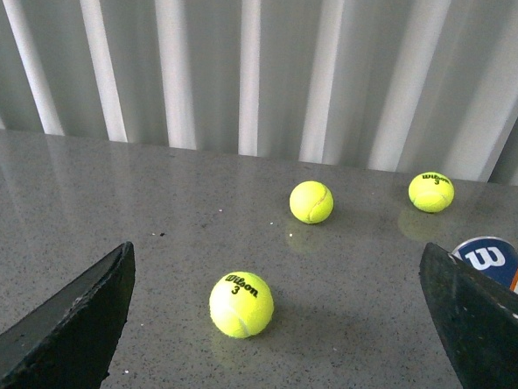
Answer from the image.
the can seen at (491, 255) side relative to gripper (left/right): right
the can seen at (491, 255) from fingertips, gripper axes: right 242 mm / down 167 mm / forward 188 mm
